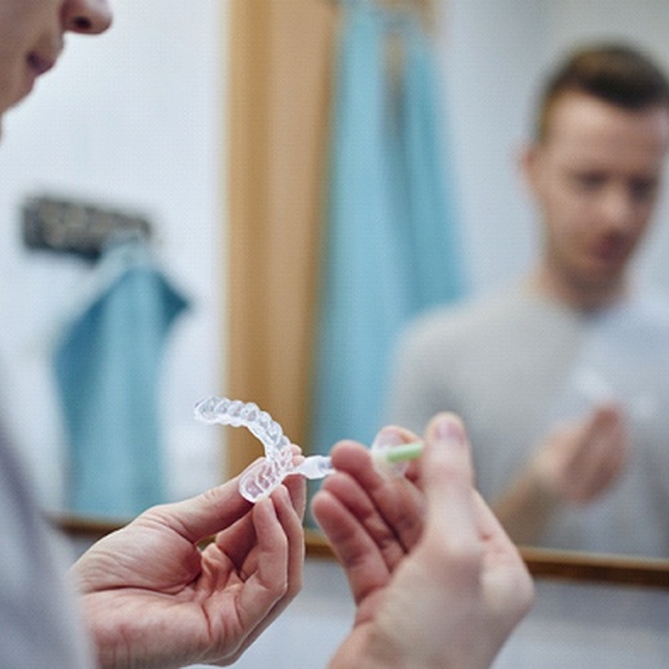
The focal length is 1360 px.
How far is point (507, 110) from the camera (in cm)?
229.5
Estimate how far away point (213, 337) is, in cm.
242.4
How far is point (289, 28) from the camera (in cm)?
237.0
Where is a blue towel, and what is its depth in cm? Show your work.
Pixel: (118, 386)
Edges: (107, 514), (131, 241)
Apparent size = √((131 - 107)² + (514 - 241)²) = 274 px
Actual size ≈ 48.0 cm
Depth = focal length × actual size / apparent size = 1360 × 48.0 / 274 = 238.2 cm
